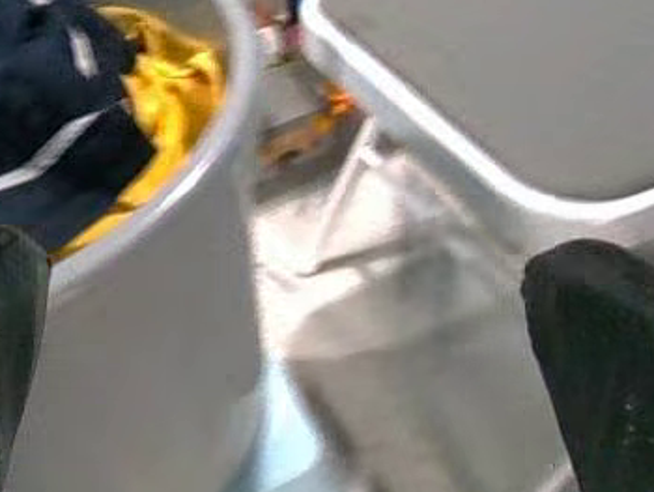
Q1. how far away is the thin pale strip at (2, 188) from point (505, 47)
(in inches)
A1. Around 17.9 in

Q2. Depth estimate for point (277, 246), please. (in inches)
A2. Around 42.9 in

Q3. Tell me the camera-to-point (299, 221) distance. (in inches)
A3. Around 44.0 in

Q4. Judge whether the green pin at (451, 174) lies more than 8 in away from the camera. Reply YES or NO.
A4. No green pin in view

